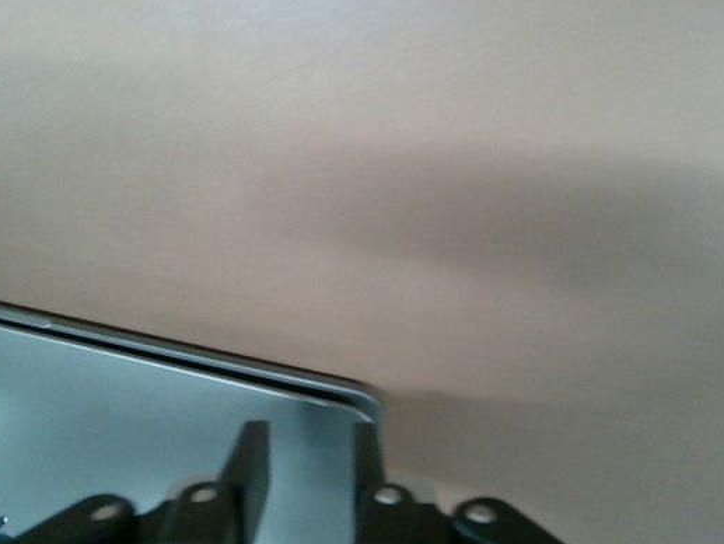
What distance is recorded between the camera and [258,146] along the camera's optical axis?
17.3 cm

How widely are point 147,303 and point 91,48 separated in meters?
0.088

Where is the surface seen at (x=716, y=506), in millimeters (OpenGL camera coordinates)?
(123, -81, -191)

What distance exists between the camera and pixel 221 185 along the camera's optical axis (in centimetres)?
17.9

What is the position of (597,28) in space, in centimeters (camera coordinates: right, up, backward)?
(6.6, 6.8, -15.1)

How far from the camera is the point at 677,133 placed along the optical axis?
0.514 feet

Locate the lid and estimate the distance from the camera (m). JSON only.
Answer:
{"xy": [66, 411], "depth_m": 0.204}

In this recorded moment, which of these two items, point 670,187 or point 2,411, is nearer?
point 670,187

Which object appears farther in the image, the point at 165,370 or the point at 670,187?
the point at 165,370

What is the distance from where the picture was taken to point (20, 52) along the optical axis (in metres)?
0.174

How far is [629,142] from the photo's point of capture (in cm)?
15.9

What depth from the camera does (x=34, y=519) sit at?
0.224 metres

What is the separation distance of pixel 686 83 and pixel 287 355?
5.93 inches

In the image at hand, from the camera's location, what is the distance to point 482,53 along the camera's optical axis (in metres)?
0.157

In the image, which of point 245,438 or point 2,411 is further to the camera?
point 2,411

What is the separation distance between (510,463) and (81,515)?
0.142 metres

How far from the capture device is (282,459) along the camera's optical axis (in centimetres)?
19.5
